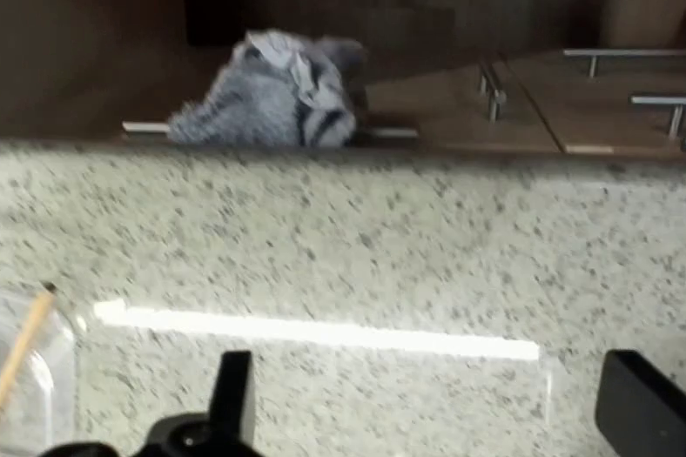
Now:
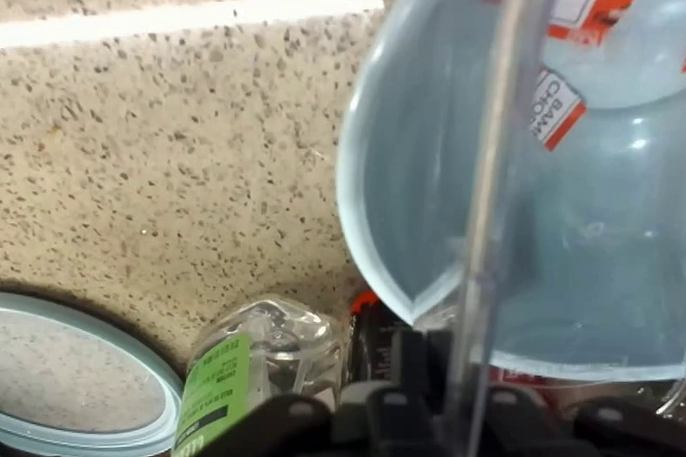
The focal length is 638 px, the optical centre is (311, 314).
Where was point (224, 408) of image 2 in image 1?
out of view
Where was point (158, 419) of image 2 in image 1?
out of view
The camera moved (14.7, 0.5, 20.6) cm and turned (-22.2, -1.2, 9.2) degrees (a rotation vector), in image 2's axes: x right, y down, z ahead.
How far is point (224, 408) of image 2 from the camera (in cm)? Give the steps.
In image 1: out of view, so can't triangulate
Depth by eye ~ 29.4 cm
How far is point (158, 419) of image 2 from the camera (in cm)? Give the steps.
In image 1: out of view, so can't triangulate
Depth by eye ~ 44.0 cm
